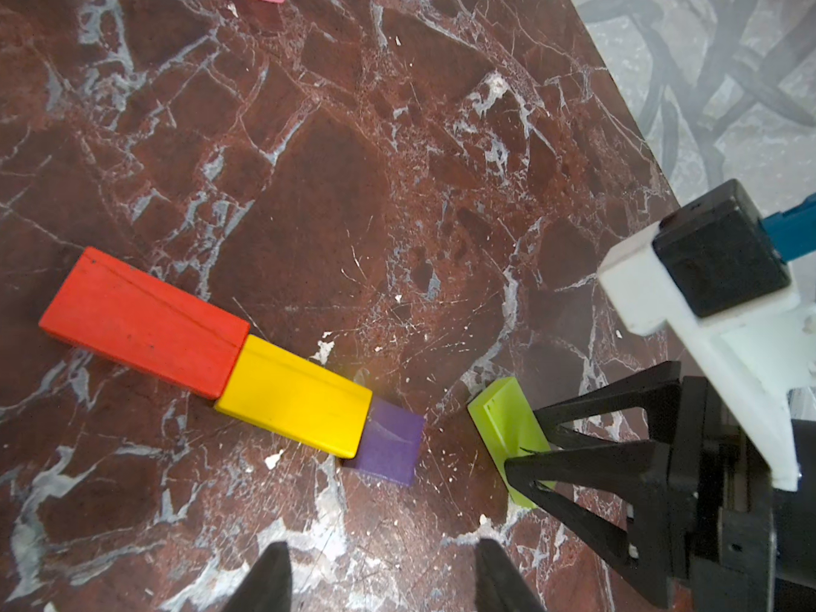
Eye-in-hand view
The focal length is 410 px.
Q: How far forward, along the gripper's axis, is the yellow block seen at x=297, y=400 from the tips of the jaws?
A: 7.4 cm
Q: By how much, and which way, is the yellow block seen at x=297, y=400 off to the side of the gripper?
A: left 3.5 cm
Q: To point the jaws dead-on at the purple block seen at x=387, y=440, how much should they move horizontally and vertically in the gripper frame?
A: right 0.2 cm and down 3.4 cm
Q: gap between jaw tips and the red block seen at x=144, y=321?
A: 11.1 cm
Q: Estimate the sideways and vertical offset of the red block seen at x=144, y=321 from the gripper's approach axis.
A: left 8.4 cm and up 2.6 cm
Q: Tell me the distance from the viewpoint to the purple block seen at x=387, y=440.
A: 18.1 cm
